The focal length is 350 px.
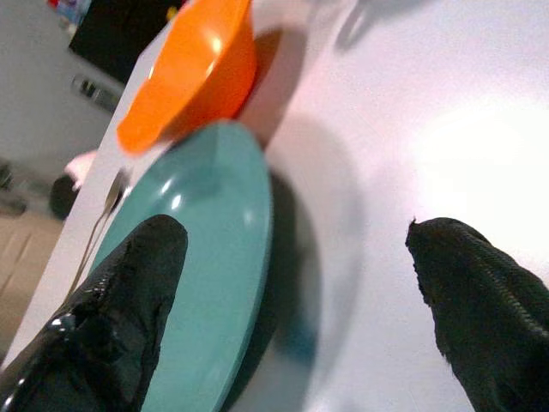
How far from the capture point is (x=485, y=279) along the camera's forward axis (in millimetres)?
68

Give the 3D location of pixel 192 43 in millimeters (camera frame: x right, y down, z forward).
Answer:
(-80, -157, 337)

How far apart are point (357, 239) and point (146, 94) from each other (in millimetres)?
289

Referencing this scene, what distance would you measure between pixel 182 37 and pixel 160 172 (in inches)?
5.98

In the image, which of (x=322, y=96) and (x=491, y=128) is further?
(x=322, y=96)

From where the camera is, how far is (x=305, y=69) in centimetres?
24.5

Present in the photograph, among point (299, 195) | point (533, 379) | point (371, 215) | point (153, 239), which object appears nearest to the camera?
point (533, 379)

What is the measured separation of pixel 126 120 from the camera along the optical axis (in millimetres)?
339

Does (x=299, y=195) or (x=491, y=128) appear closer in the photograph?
(x=491, y=128)

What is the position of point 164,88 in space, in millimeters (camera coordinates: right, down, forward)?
(-112, -116, 350)

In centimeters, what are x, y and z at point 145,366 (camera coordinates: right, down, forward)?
(-2.6, 3.3, 7.0)

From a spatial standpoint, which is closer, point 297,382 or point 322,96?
point 297,382

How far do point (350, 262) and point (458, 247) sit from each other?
73 mm

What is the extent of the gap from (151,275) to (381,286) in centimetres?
9.0

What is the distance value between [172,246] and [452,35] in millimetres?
160

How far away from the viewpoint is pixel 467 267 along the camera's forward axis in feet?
0.24

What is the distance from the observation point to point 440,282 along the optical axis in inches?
3.29

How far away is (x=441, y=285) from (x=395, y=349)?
0.05m

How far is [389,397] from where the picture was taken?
0.370 feet

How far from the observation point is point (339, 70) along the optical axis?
0.708 feet

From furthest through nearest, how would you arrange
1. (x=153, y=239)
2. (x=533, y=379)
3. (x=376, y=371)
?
(x=376, y=371) > (x=153, y=239) > (x=533, y=379)

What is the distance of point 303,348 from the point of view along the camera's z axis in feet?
0.48

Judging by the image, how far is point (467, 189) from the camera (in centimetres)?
12.6
